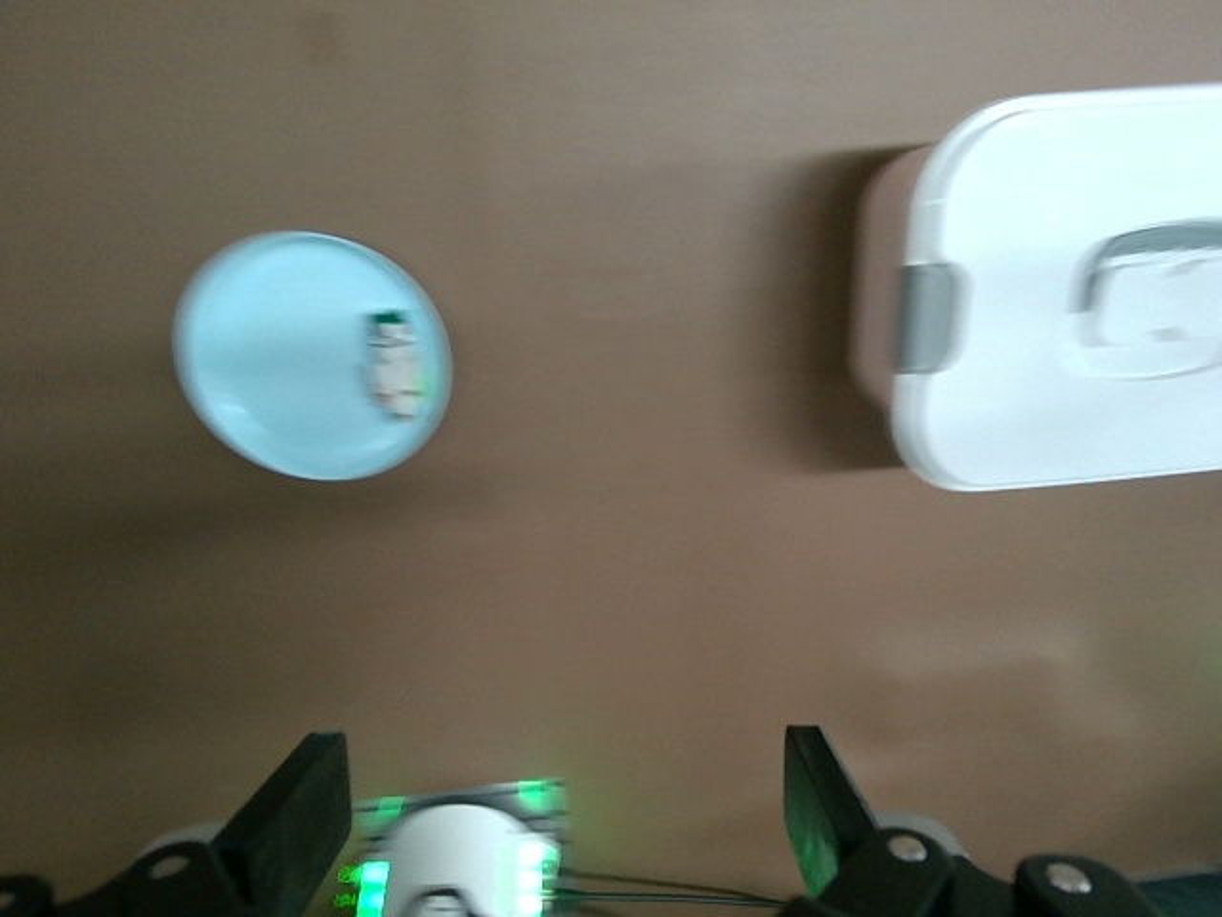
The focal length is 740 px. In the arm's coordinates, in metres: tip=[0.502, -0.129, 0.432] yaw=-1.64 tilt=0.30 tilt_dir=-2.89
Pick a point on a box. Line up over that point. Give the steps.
Box: at (1072, 287)
Where the gripper would land: (545, 340)
Offset right in the picture ≈ 0.317 m
Offset up in the picture ≈ 0.050 m
Picture right, in the arm's axes = (cos(yaw), sin(yaw)) = (cos(-1.64), sin(-1.64)) = (-0.069, -0.998)
Picture up, in the arm's axes = (-sin(yaw), cos(yaw)) = (0.998, -0.069)
Move = offset right × picture right + offset up × picture up = 0.317 × (-0.069, -0.998) + 0.050 × (0.998, -0.069) = (0.028, -0.320) m
New position = tip + move = (0.502, -0.129) + (0.028, -0.320) = (0.530, -0.449) m
Length of the move = √(0.028² + (-0.320)²) = 0.321 m
Lined up before moving (within 0.02 m)? 0.321 ≥ 0.02, so no
